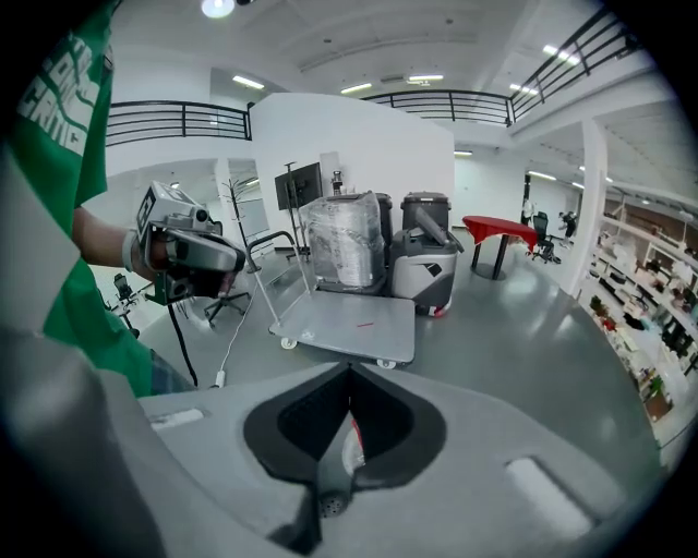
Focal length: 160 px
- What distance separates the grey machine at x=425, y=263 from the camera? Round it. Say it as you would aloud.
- one hundred twenty-one centimetres
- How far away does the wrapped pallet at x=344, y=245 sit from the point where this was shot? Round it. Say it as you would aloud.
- one hundred forty-five centimetres
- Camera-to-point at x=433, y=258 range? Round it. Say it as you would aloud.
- one hundred seventeen centimetres
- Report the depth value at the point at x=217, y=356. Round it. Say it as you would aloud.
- one hundred twenty centimetres
